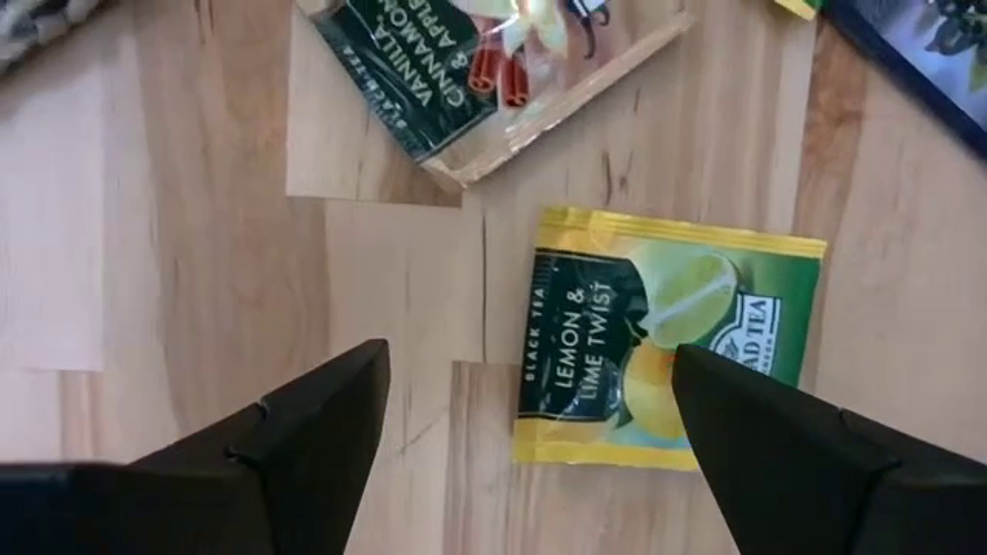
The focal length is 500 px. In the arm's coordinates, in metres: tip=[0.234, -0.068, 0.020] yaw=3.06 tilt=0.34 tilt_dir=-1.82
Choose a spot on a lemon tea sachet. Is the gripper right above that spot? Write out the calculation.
Lemon tea sachet: at (650, 285)
Spot straight below the gripper: (532, 355)
Gap right in the image ≈ 0.031 m
Gap up in the image ≈ 0.018 m
Image right, in the arm's axes = (cos(yaw), sin(yaw)) = (cos(3.06), sin(3.06)) = (-0.997, 0.082)
Image up, in the arm's axes = (-sin(yaw), cos(yaw)) = (-0.082, -0.997)
Move = gap right * image right + gap up * image up = 0.031 * (-0.997, 0.082) + 0.018 * (-0.082, -0.997) = (-0.032, -0.015) m
Target = tip + move = (0.234, -0.068) + (-0.032, -0.015) = (0.202, -0.083) m
Length of the move = sqrt((-0.032)^2 + (-0.015)^2) = 0.035 m
Lined up (within 0.02 m)? 0.035 >= 0.02, so no
